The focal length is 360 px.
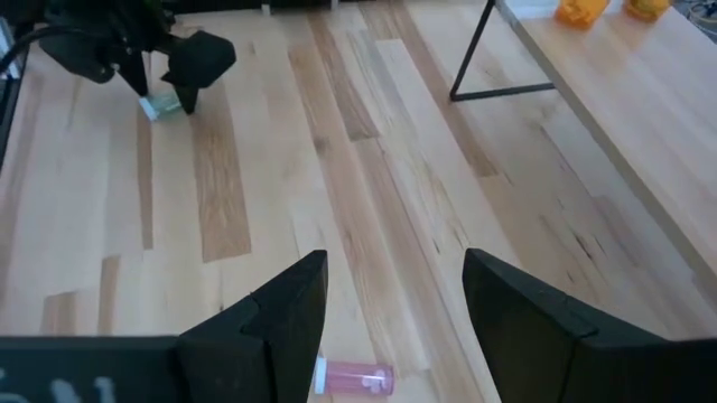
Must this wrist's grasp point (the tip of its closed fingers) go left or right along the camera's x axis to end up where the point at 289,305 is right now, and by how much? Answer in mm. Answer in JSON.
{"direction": "left", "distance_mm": 25}

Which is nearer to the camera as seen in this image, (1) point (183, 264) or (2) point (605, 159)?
(1) point (183, 264)

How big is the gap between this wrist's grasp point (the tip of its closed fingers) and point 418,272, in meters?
0.260

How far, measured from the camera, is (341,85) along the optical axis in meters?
0.487

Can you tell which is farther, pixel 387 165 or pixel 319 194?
pixel 387 165

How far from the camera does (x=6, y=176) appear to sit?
36.6cm

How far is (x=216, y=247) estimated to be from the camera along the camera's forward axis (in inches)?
13.84

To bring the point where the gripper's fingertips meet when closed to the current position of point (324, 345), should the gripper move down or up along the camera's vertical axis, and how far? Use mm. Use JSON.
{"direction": "down", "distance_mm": 106}

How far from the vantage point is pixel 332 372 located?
0.297m

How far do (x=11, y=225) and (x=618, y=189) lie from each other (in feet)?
2.158

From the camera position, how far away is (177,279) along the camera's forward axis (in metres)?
0.331

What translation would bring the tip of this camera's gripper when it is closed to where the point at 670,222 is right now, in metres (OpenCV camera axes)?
(0.198, -0.005, 0.135)

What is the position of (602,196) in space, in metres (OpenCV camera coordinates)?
(0.288, -0.008, 0.435)

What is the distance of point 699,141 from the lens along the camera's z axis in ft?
0.935

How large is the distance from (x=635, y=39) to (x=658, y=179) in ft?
0.581

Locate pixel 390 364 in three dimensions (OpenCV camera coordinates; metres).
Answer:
(0.023, 0.140, 0.313)

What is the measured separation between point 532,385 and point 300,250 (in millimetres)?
304

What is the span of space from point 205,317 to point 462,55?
1.614 ft

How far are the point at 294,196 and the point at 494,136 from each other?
26.8 cm

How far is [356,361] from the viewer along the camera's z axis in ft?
1.023

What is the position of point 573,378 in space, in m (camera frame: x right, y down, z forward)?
(0.035, 0.029, 0.059)

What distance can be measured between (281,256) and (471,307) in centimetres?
27.7

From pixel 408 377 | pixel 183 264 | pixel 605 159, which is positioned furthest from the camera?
pixel 605 159

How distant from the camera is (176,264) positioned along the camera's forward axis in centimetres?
33.8

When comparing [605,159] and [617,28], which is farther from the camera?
[605,159]

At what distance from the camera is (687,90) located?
318 mm

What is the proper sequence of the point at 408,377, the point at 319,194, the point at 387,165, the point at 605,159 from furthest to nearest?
the point at 605,159, the point at 387,165, the point at 319,194, the point at 408,377
